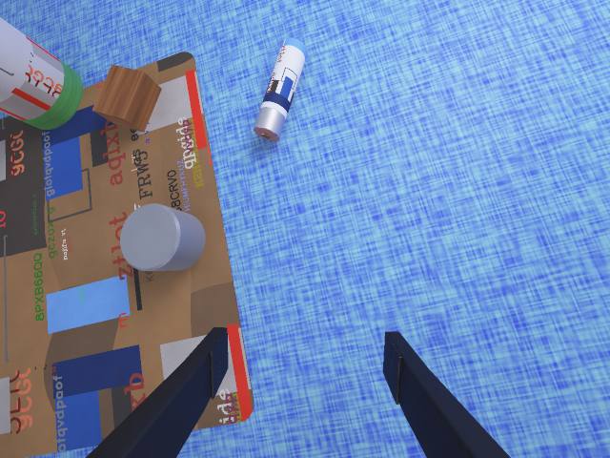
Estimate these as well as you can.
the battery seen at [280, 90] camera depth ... 17.0 cm
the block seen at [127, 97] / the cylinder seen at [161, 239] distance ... 11.4 cm
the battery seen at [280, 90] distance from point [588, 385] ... 23.7 cm
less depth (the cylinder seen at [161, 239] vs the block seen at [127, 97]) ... the cylinder
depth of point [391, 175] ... 16.7 cm
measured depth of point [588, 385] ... 13.5 cm
